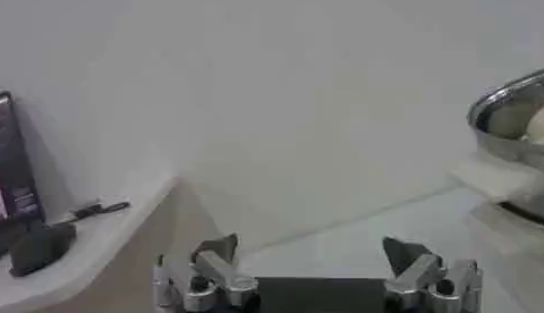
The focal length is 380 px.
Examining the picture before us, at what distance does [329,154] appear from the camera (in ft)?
2.313

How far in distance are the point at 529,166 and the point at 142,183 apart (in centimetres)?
65.4

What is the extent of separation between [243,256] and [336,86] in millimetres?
382

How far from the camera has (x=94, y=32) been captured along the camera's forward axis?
69.3 centimetres

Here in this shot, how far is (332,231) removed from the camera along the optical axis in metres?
0.712

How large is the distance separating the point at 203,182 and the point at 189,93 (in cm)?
17.2

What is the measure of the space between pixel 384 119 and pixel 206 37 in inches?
13.93

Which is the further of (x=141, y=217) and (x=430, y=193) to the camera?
(x=430, y=193)

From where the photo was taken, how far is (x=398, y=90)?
66.1 centimetres

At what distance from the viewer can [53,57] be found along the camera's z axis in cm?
71.3

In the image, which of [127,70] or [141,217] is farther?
[127,70]

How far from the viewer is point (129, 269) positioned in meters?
0.808

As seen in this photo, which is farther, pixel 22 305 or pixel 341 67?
pixel 341 67

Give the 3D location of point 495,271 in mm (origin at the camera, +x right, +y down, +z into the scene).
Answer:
(288, 148, 462)

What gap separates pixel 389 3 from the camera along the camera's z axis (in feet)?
2.048

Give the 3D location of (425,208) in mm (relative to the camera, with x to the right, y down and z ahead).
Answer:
(281, 94, 667)

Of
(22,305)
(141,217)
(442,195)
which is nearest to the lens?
(22,305)

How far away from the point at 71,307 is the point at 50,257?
0.437 metres

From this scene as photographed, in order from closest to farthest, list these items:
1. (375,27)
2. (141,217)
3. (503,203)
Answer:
(503,203)
(141,217)
(375,27)

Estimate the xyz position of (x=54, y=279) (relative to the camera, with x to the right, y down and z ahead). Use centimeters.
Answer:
(-24.3, 13.8, 43.6)

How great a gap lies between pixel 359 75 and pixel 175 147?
373 millimetres

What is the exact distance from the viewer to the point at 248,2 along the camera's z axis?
651mm

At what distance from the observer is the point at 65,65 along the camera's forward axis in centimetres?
71.4
